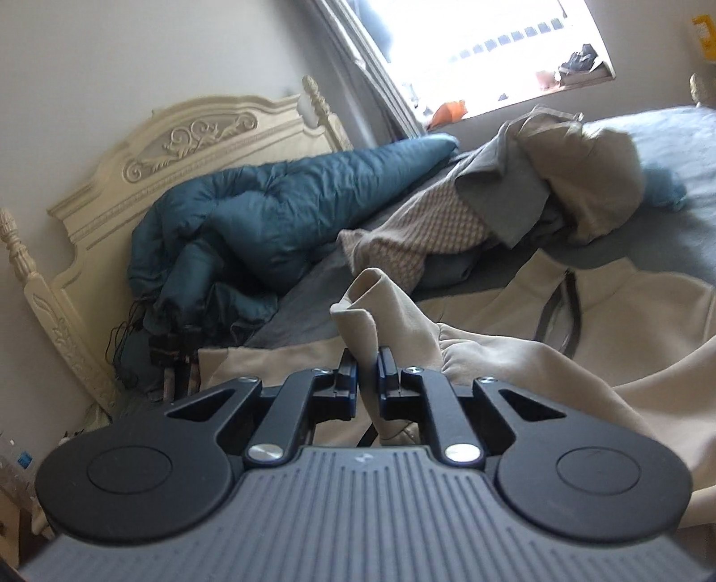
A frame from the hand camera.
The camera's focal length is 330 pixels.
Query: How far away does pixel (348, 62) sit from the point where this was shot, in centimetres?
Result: ~201.1 centimetres.
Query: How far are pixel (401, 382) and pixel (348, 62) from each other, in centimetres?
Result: ~247.9 centimetres.
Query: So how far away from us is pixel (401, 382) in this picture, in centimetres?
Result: ~10.3 centimetres.
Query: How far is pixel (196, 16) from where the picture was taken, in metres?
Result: ~1.304 metres.
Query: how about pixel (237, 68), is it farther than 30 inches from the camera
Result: Yes.
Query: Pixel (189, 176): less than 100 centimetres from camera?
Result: No.
